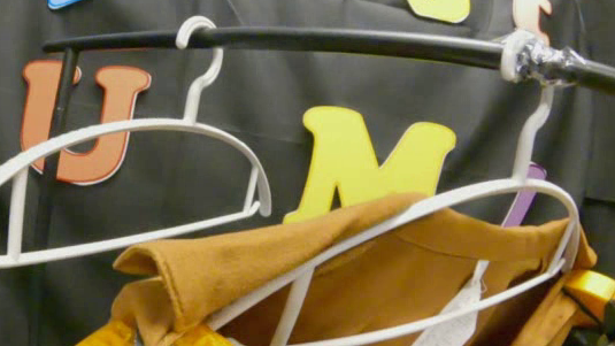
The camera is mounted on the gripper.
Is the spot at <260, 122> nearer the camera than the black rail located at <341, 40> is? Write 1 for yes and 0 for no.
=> 0
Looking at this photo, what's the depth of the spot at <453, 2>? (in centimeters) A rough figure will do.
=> 71 centimeters
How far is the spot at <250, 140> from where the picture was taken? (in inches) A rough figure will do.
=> 27 inches
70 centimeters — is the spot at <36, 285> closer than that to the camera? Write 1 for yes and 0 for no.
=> 1
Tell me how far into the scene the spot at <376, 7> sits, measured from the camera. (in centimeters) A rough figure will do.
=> 71 centimeters
